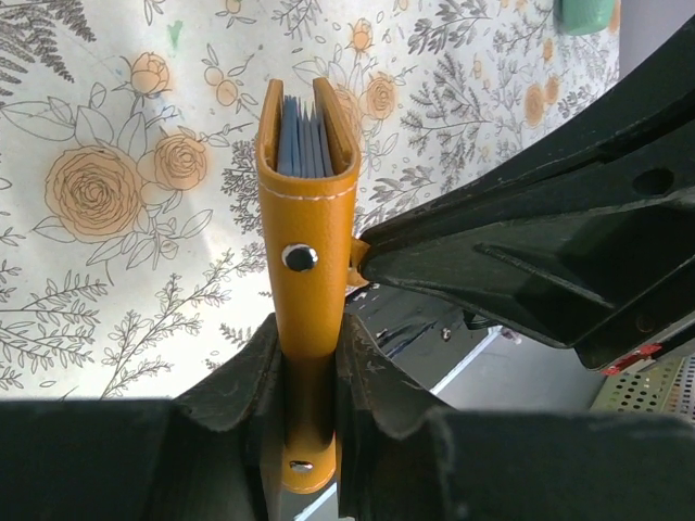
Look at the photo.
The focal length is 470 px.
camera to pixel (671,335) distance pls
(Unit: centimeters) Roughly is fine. ~15 cm
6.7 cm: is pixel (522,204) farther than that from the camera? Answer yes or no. Yes
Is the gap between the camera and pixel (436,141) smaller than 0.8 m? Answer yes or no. Yes
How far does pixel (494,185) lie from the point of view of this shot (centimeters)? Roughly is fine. ~14 cm
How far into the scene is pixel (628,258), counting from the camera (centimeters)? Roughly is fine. ~14 cm
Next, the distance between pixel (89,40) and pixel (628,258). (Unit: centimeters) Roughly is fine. ~21 cm
